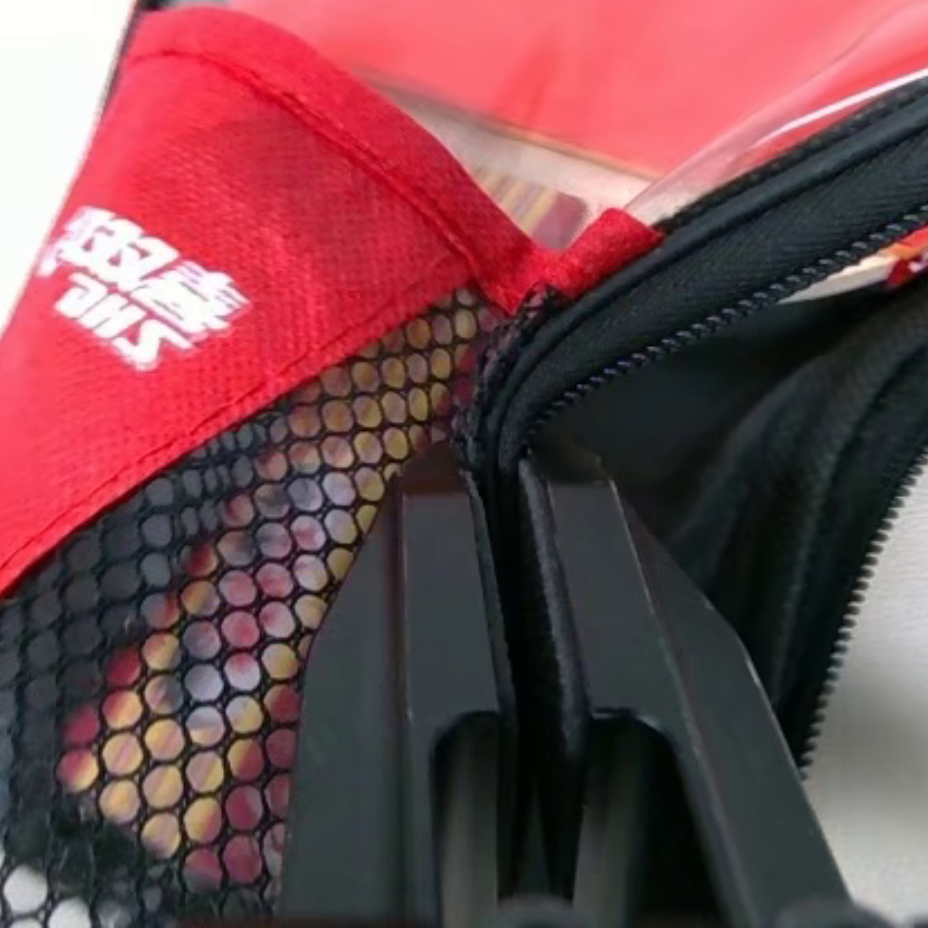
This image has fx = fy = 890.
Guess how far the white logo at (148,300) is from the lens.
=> The white logo at (148,300) sits about 10.5 cm away.
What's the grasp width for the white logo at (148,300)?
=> Somewhere near 1.4 cm.
